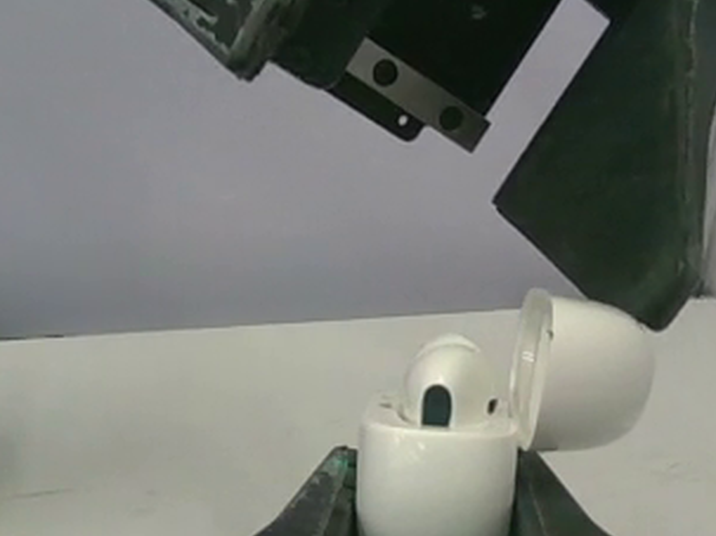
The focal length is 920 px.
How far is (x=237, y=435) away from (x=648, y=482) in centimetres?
27.9

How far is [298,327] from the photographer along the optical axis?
2.567ft

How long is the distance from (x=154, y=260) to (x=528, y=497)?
73.7cm

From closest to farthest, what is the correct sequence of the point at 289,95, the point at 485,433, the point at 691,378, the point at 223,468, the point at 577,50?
1. the point at 485,433
2. the point at 223,468
3. the point at 691,378
4. the point at 289,95
5. the point at 577,50

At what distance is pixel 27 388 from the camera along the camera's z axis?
0.661 m

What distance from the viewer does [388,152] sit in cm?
84.2

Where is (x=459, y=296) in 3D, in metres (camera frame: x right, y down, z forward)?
(0.103, 0.029, 0.922)

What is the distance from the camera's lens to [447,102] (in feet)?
0.725

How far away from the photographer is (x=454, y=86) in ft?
0.744

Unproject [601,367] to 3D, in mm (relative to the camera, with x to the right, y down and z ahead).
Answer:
(32, 13, 119)

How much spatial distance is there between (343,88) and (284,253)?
0.640 meters

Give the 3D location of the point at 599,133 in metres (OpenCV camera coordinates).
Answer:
(0.049, -0.027, 0.187)

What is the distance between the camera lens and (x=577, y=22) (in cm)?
83.9

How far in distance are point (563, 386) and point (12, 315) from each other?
0.763 m

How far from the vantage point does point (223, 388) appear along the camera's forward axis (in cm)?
68.1

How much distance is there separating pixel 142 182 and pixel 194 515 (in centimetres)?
34.4

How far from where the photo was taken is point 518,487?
0.392 feet

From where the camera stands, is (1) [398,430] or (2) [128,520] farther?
(2) [128,520]

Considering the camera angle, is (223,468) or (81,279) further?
(81,279)

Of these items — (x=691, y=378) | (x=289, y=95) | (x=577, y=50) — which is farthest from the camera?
(x=577, y=50)

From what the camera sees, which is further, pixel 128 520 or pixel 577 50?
pixel 577 50

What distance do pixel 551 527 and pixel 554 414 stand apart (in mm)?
18

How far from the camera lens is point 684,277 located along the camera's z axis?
15.1 cm
